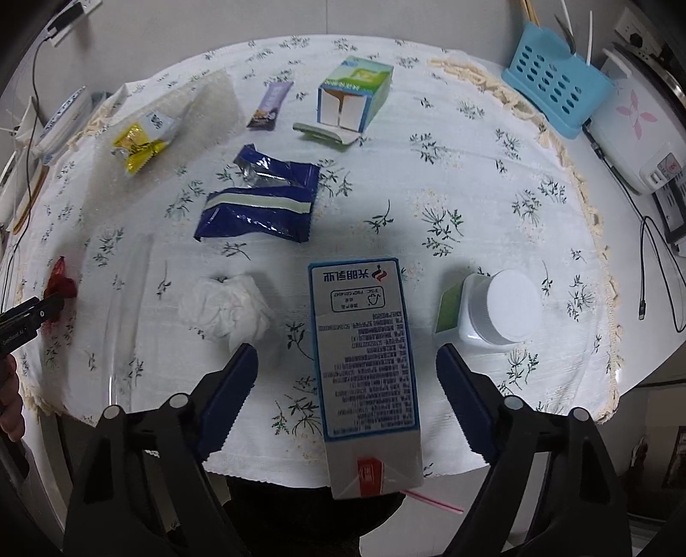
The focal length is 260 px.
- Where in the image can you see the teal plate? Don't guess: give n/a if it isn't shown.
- n/a
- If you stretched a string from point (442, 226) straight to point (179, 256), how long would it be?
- 21.1 cm
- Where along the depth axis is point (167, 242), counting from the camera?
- 18.3 cm
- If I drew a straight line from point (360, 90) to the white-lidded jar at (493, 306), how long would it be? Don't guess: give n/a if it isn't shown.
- 19.3 cm
